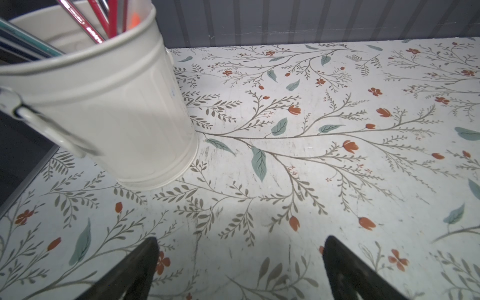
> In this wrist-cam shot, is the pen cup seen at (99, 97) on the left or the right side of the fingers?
left
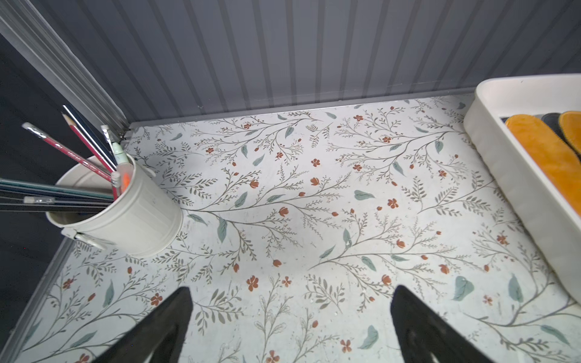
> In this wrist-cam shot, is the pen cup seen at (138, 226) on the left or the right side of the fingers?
left
